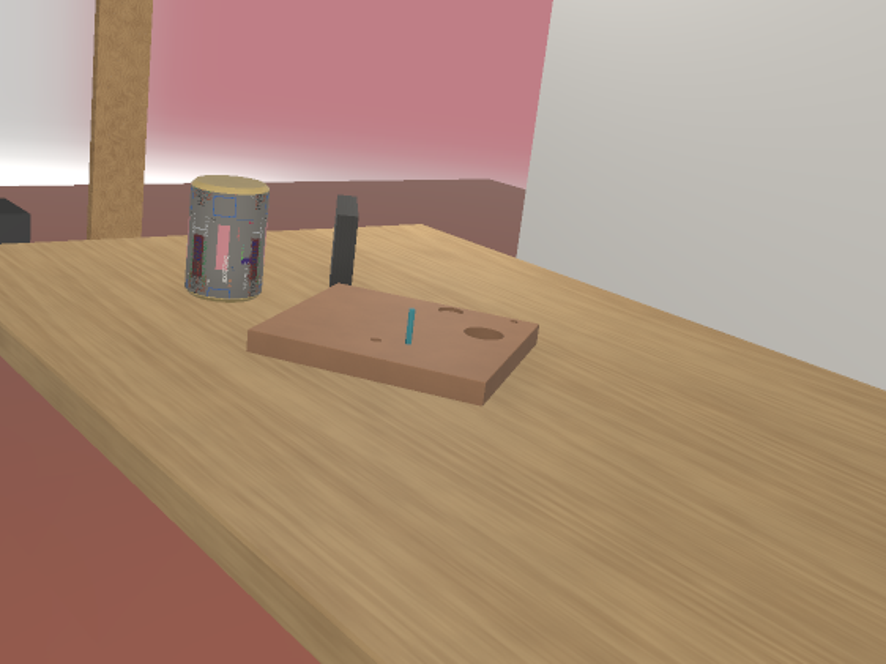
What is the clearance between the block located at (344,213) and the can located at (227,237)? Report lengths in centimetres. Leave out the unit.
6.7

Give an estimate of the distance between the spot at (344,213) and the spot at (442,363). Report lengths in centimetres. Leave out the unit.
25.8

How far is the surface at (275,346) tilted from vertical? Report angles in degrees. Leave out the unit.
0

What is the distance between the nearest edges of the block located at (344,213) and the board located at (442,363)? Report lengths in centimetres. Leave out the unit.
0.9

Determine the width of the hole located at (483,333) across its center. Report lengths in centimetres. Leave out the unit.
3.6

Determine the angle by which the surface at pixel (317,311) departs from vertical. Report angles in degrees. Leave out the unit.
90

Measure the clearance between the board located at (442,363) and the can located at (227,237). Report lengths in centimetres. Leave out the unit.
6.3

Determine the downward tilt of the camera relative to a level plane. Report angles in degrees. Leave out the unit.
17

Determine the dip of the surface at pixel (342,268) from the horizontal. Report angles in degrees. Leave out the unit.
90

